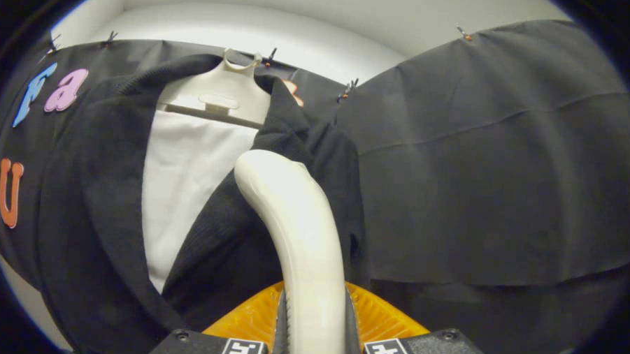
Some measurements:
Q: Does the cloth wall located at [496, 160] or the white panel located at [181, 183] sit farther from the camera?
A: The cloth wall
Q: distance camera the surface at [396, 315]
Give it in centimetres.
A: Approx. 8.3 cm
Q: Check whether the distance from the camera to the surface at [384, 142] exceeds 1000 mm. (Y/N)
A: N
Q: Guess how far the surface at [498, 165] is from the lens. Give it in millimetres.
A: Approx. 308 mm
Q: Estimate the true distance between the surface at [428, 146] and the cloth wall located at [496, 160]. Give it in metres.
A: Approx. 0.175 m
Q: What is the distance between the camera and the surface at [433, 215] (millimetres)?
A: Approx. 413 mm
